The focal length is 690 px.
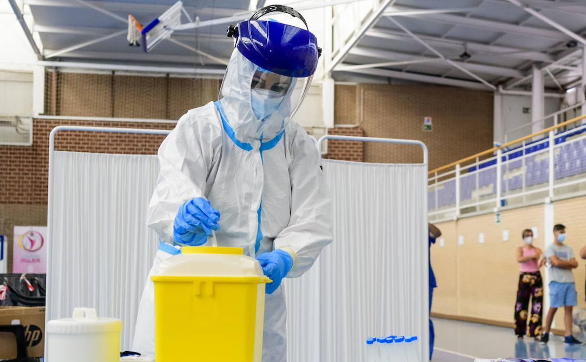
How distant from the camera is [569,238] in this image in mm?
9289

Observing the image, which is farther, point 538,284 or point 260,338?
point 538,284

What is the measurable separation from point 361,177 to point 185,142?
234 centimetres

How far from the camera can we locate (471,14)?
11797mm

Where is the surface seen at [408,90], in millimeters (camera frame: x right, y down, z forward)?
(2613, -2030, 15492)

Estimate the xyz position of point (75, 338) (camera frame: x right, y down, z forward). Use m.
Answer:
(-0.49, 0.35, 1.54)

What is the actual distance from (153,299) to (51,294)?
184 centimetres

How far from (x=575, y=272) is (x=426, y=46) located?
5.51 meters

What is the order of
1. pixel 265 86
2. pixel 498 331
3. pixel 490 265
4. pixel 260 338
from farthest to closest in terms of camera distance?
pixel 490 265 > pixel 498 331 > pixel 265 86 > pixel 260 338

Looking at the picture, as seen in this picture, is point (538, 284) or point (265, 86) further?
point (538, 284)

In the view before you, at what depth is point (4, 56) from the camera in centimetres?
1321

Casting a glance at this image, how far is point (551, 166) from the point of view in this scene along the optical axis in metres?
9.59

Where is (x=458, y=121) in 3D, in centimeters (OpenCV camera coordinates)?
(375, -135, 1555)

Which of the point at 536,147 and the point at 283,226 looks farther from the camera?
the point at 536,147

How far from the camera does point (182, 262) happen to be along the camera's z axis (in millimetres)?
1586

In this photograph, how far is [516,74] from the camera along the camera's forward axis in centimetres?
1473

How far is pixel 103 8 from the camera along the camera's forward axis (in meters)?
11.2

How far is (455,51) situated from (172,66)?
5744 millimetres

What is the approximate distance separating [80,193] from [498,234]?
892 cm

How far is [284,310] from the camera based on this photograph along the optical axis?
7.36 ft

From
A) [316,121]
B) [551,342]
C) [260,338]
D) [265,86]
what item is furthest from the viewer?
[316,121]

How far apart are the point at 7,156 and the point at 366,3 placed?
7226 mm

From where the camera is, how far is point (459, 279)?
513 inches
